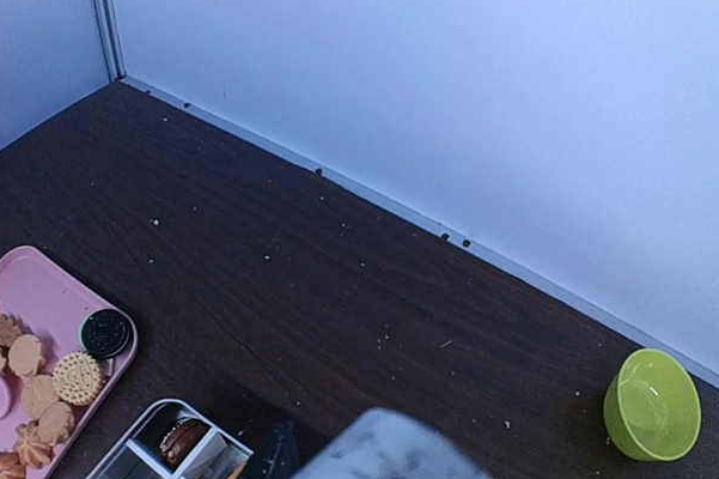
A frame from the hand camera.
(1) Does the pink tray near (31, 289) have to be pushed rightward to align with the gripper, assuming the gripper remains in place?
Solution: Yes.
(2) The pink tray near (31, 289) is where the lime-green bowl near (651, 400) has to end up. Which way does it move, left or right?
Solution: left
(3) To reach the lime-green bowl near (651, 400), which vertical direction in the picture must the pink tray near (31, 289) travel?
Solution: down
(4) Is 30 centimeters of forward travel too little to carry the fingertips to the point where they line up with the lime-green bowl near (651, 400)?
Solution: No.
